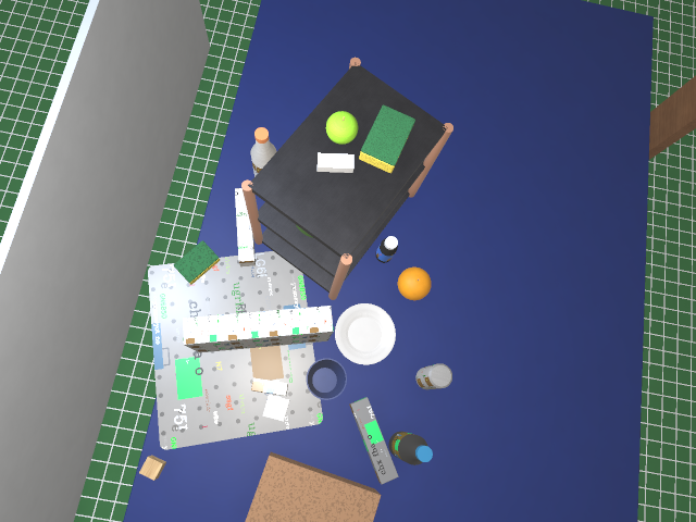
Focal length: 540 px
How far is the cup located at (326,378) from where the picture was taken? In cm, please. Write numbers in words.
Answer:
one hundred twenty-seven centimetres
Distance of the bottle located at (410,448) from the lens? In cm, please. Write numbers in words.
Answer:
one hundred eight centimetres
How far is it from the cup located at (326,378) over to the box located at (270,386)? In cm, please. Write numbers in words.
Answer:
sixteen centimetres
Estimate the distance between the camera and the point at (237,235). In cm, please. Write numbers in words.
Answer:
one hundred twenty-nine centimetres
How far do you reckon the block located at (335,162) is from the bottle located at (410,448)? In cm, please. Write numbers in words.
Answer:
fifty-eight centimetres
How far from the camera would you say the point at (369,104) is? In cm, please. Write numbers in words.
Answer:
one hundred seven centimetres
